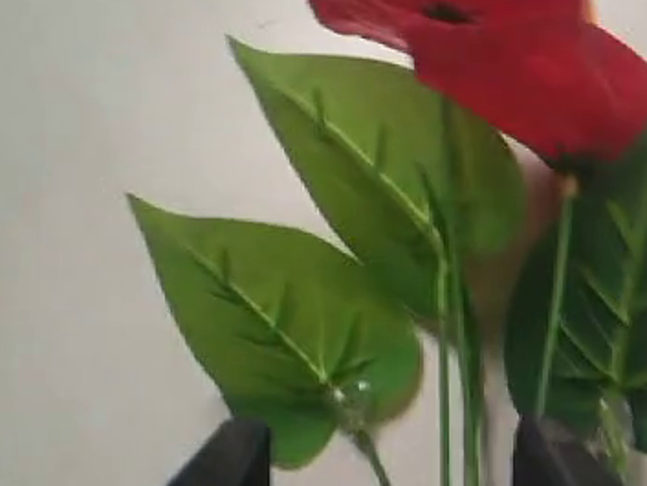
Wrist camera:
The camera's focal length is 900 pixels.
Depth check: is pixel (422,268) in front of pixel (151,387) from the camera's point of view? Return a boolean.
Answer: True
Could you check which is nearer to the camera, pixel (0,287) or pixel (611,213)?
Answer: Pixel (611,213)
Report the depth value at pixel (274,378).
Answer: 12.4 in
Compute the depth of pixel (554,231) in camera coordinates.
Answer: 11.6 in
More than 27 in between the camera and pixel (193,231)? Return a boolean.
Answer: False
